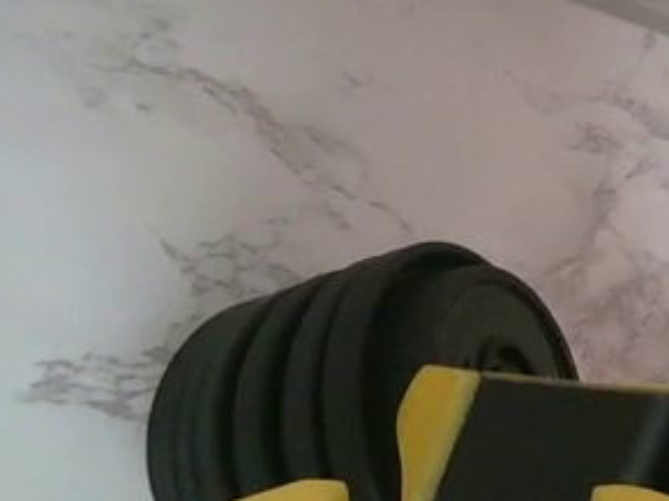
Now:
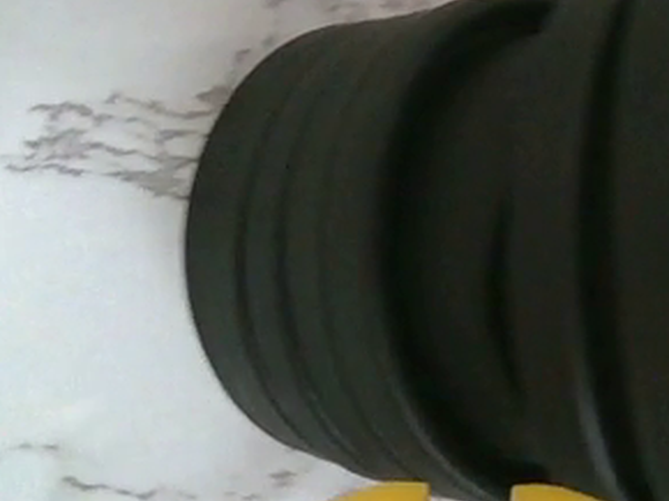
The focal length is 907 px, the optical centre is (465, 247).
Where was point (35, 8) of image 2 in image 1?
[42, 306]
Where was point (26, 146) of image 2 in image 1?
[30, 386]
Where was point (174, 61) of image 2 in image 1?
[127, 332]
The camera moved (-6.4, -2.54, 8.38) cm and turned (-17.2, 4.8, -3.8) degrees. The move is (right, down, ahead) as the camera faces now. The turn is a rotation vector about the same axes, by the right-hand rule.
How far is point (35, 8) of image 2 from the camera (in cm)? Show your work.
Match in image 1: (42, 306)
Lens distortion: small
Without the rotation = (42, 306) rotated by (17.2, -4.8, 3.8) degrees = (-64, -8)
Shift in x = -64 - 35 = -99 px
Pixels from centre = -64 - 465 = -529 px
Depth = (focal length × move right - pixels from centre × move ahead) / shift = (907 × (-6.4) - (-529) × 8.38) / (-99) = (-5804.8 - (-4433.02)) / (-99) = -1371.78 / (-99) = 13.9 cm
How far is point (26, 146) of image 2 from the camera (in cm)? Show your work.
Match in image 1: (30, 386)
Lens distortion: small
Without the rotation = (30, 386) rotated by (17.2, -4.8, 3.8) degrees = (-70, 78)
Shift in x = -70 - 26 = -96 px
Pixels from centre = -70 - 465 = -535 px
Depth = (focal length × move right - pixels from centre × move ahead) / shift = (907 × (-6.4) - (-535) × 8.38) / (-96) = (-5804.8 - (-4483.3)) / (-96) = -1321.5 / (-96) = 13.8 cm
